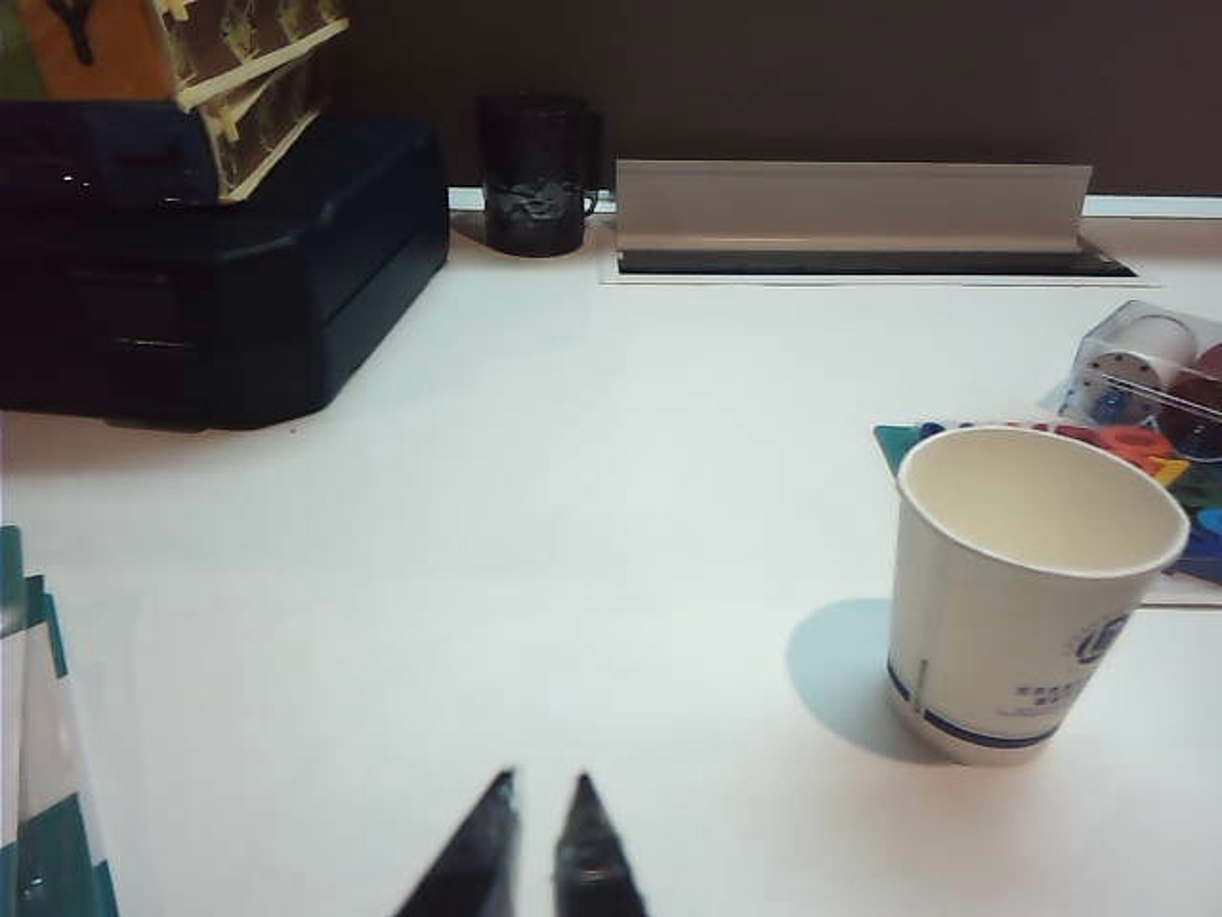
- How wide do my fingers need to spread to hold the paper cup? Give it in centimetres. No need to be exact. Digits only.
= 7
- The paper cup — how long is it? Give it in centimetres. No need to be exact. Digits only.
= 10
